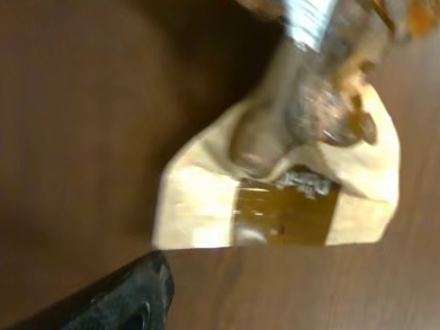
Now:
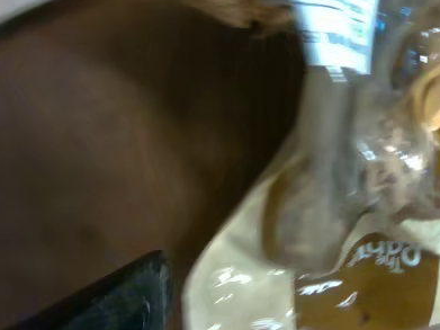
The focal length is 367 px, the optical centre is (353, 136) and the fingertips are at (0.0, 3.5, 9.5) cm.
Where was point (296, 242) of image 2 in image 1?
[250, 153]
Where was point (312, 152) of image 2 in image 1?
[272, 95]
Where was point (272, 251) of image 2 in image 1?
[234, 155]
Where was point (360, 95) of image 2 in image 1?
[310, 63]
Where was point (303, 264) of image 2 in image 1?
[251, 169]
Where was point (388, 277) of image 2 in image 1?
[304, 202]
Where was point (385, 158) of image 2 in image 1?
[316, 105]
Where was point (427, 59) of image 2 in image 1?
[349, 52]
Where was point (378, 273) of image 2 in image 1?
[297, 197]
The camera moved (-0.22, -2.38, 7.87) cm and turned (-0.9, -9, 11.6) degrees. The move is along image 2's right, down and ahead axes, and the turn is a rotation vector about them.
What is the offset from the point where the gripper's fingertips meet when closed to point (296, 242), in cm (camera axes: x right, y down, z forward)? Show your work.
In image 1: (250, 153)
Lens distortion: small
With the camera's turn undone = (250, 153) rotated by (0.9, 9, -11.6) degrees = (314, 161)
Parallax in y = 161 - 242 = -81 px
Pixels from centre = 161 - 136 = 25 px
Depth = (focal length × move down - pixels from centre × move ahead) / parallax = (367 × (-2.38) - 25 × 7.87) / (-81) = (-873.46 - 196.75) / (-81) = -1070.21 / (-81) = 13.2 cm
Right of the camera = (x - centre x) × depth / focal length = (296 - 353) × 13.2 / 367 = -2.1 cm
Down from the camera = (y - centre y) × depth / focal length = (242 - 136) × 13.2 / 367 = 3.8 cm
From the fingertips = (right, down, depth) - fingertips = (-2.1, 3.8, 13.2) - (0.0, 3.5, 9.5) = (-2.1, 0.3, 3.7) cm
Would the fingertips close on that exact spot? no
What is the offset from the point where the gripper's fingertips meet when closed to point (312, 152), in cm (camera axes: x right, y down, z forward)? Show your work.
In image 1: (272, 95)
Lens distortion: small
With the camera's turn undone = (272, 95) rotated by (0.9, 9, -11.6) degrees = (323, 101)
Parallax in y = 101 - 152 = -51 px
Pixels from centre = 101 - 136 = -35 px
Depth = (focal length × move down - pixels from centre × move ahead) / parallax = (367 × (-2.38) - (-35) × 7.87) / (-51) = (-873.46 - (-275.45)) / (-51) = -598.01 / (-51) = 11.7 cm
Right of the camera = (x - centre x) × depth / focal length = (312 - 353) × 11.7 / 367 = -1.3 cm
Down from the camera = (y - centre y) × depth / focal length = (152 - 136) × 11.7 / 367 = 0.5 cm
From the fingertips = (right, down, depth) - fingertips = (-1.3, 0.5, 11.7) - (0.0, 3.5, 9.5) = (-1.3, -3.0, 2.2) cm
Would the fingertips close on that exact spot? no
